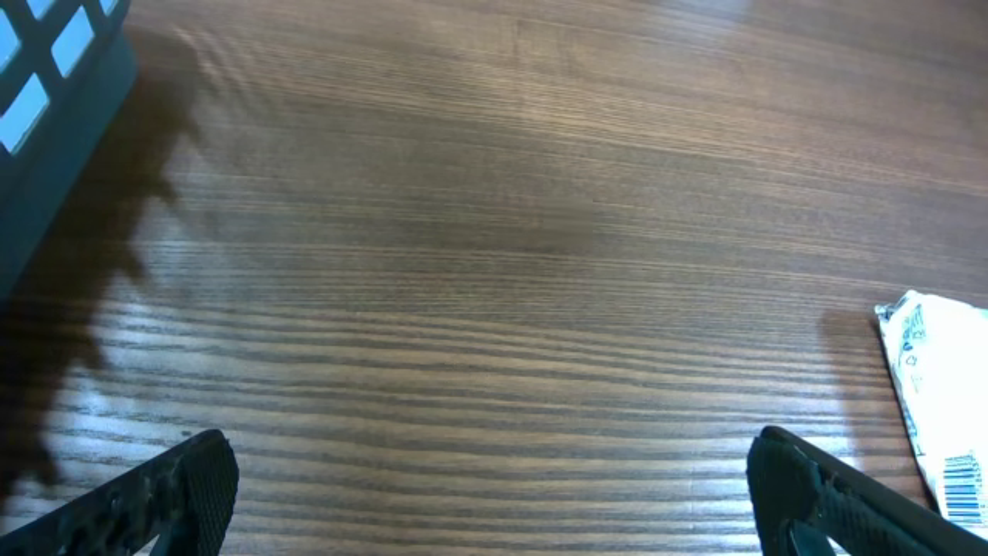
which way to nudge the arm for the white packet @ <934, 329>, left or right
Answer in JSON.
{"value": "right"}
